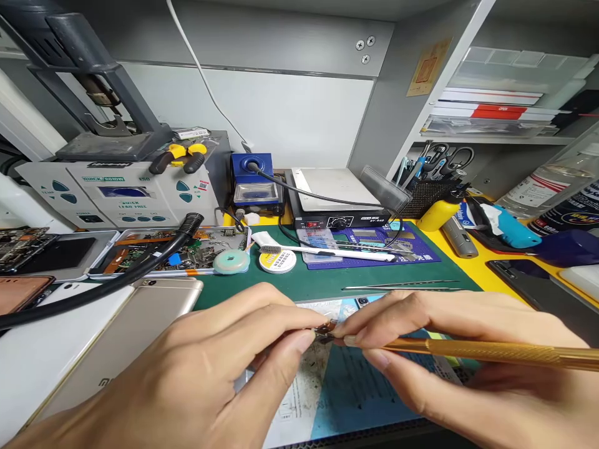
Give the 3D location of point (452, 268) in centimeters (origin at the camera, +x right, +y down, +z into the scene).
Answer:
(21.8, 8.3, 28.8)

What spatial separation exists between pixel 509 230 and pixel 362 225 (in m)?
0.23

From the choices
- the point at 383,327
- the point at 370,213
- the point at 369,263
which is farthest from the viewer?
the point at 370,213

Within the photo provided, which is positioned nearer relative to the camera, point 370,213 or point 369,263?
point 369,263

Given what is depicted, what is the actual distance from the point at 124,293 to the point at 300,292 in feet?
0.63

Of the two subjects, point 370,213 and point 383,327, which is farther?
point 370,213

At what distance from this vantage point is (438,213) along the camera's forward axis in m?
0.33

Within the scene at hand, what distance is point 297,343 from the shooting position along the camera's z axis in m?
0.11

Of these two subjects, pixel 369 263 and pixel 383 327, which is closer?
pixel 383 327

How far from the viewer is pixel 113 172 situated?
0.22m

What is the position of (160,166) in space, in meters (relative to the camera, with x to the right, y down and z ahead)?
(-0.152, -0.084, 0.216)

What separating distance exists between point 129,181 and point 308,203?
227 millimetres

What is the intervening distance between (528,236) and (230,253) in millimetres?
433

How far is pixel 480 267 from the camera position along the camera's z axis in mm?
293

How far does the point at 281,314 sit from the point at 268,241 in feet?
0.65

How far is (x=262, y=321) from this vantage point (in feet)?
0.33

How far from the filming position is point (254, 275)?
258mm

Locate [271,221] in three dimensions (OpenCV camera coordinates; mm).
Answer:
(-49, -7, 352)

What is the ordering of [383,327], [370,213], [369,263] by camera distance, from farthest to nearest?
1. [370,213]
2. [369,263]
3. [383,327]

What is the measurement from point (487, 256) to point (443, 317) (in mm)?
316

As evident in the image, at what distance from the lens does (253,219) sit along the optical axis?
1.111ft

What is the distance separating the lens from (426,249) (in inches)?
12.38

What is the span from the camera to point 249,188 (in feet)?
1.16
